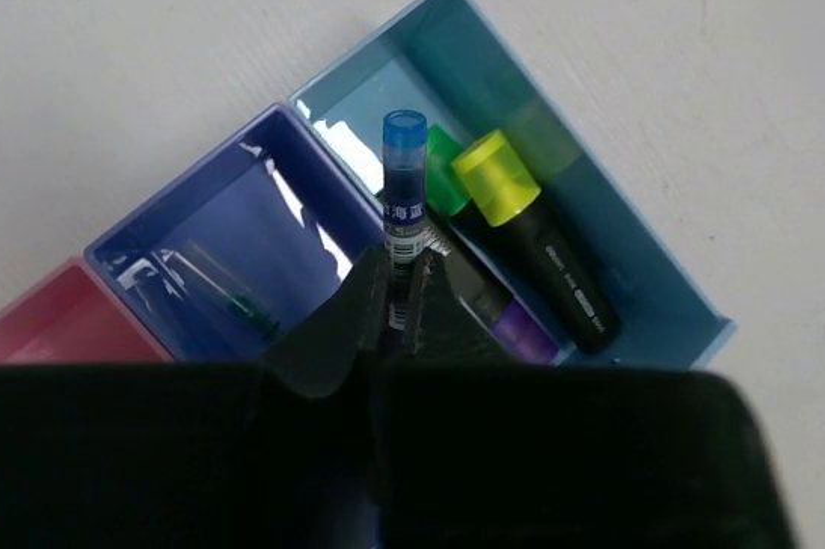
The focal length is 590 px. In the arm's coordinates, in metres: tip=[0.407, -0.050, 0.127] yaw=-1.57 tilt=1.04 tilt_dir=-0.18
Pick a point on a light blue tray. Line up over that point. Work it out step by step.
Light blue tray: pixel (560, 130)
Going straight down, the gripper lands at: (339, 264)
Gap right in the image: about 0.070 m
Gap up in the image: about 0.049 m
Image right, in the arm's axes = (cos(yaw), sin(yaw)) = (cos(-1.57), sin(-1.57)) = (0.001, -1.000)
Image up, in the arm's axes = (-sin(yaw), cos(yaw)) = (1.000, 0.001)
Move = gap right * image right + gap up * image up = 0.070 * (0.001, -1.000) + 0.049 * (1.000, 0.001) = (0.049, -0.070) m
New position = tip + move = (0.407, -0.050) + (0.049, -0.070) = (0.456, -0.120) m
Distance to move = sqrt(0.049^2 + (-0.070)^2) = 0.085 m
Lined up before the move (within 0.02 m)? 0.085 >= 0.02, so no
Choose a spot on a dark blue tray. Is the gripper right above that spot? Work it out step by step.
Dark blue tray: pixel (228, 205)
Going straight down, the gripper lands at: (339, 264)
Gap right in the image: about -0.047 m
Gap up in the image: about 0.024 m
Image right, in the arm's axes = (cos(yaw), sin(yaw)) = (cos(-1.57), sin(-1.57)) = (0.001, -1.000)
Image up, in the arm's axes = (-sin(yaw), cos(yaw)) = (1.000, 0.001)
Move = gap right * image right + gap up * image up = -0.047 * (0.001, -1.000) + 0.024 * (1.000, 0.001) = (0.024, 0.047) m
New position = tip + move = (0.407, -0.050) + (0.024, 0.047) = (0.431, -0.003) m
Distance to move = sqrt(0.024^2 + 0.047^2) = 0.053 m
Lined up (within 0.02 m)? 0.053 >= 0.02, so no
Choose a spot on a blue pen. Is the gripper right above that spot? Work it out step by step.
Blue pen: pixel (403, 168)
Going straight down, the gripper lands at: (339, 264)
Gap right in the image: about -0.007 m, after correcting for the viewing angle (in raw pixels, the point is right of the landing spot)
Gap up in the image: about 0.020 m
Image right, in the arm's axes = (cos(yaw), sin(yaw)) = (cos(-1.57), sin(-1.57)) = (0.001, -1.000)
Image up, in the arm's axes = (-sin(yaw), cos(yaw)) = (1.000, 0.001)
Move = gap right * image right + gap up * image up = -0.007 * (0.001, -1.000) + 0.020 * (1.000, 0.001) = (0.020, 0.007) m
New position = tip + move = (0.407, -0.050) + (0.020, 0.007) = (0.427, -0.043) m
Distance to move = sqrt(0.020^2 + 0.007^2) = 0.021 m
Lined up (within 0.02 m)? 0.021 >= 0.02, so no
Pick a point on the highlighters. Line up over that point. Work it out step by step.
Highlighters: pixel (537, 243)
Going straight down, the gripper lands at: (339, 264)
Gap right in the image: about 0.078 m
Gap up in the image: about 0.009 m
Image right, in the arm's axes = (cos(yaw), sin(yaw)) = (cos(-1.57), sin(-1.57)) = (0.001, -1.000)
Image up, in the arm's axes = (-sin(yaw), cos(yaw)) = (1.000, 0.001)
Move = gap right * image right + gap up * image up = 0.078 * (0.001, -1.000) + 0.009 * (1.000, 0.001) = (0.009, -0.078) m
New position = tip + move = (0.407, -0.050) + (0.009, -0.078) = (0.416, -0.128) m
Distance to move = sqrt(0.009^2 + (-0.078)^2) = 0.079 m
Lined up before the move (within 0.02 m)? 0.079 >= 0.02, so no
